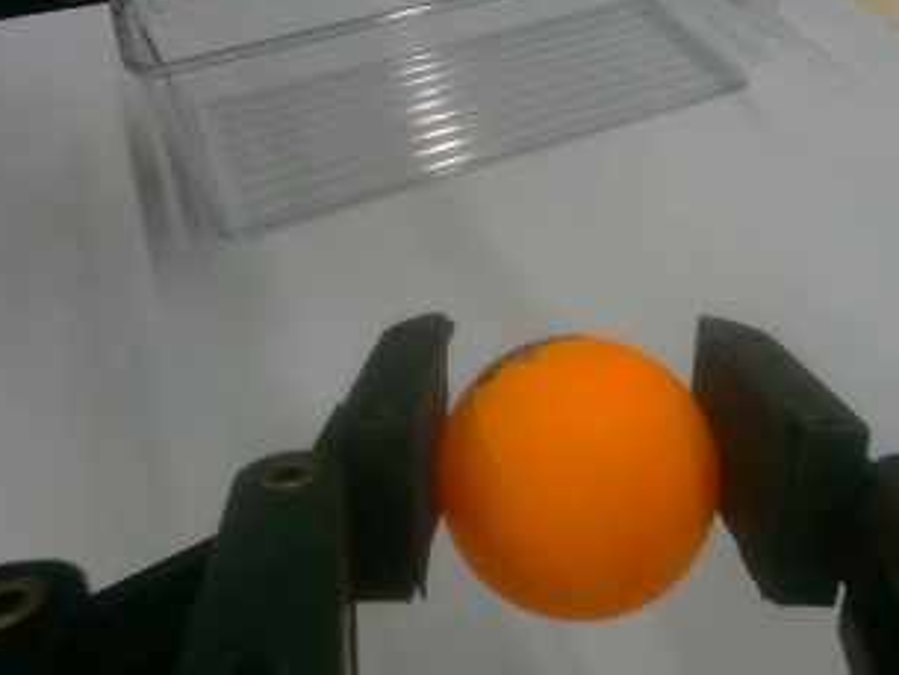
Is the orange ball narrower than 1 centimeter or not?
no
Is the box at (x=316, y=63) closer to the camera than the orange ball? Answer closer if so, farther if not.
farther
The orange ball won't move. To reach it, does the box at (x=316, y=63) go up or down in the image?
down
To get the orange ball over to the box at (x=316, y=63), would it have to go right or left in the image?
left
